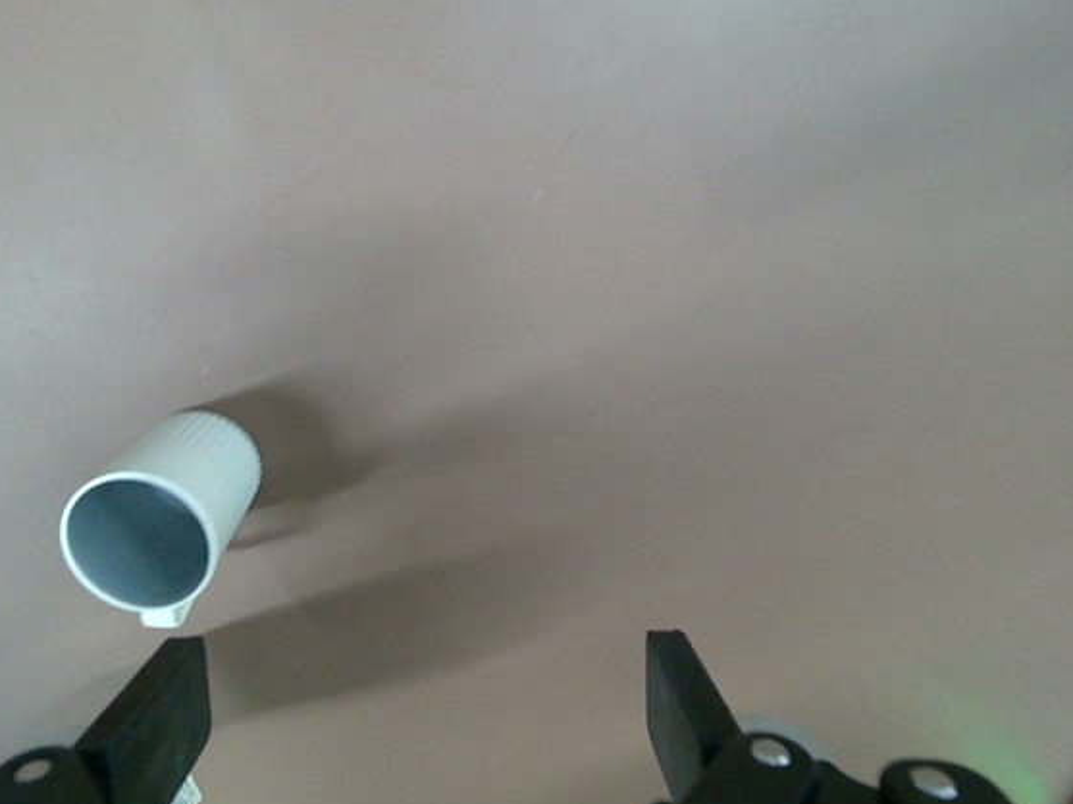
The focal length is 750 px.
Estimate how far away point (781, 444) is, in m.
0.467
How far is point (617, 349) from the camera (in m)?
0.449
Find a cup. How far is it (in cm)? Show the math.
Pixel: (149, 529)
Edges: (100, 598), (224, 417)
Apparent size = sqrt((224 - 100)^2 + (598 - 417)^2) = 219 px
Real size: about 11.9 cm
Depth = focal length * real size / apparent size = 750 * 11.9 / 219 = 40.8 cm
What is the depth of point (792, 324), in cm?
44.3
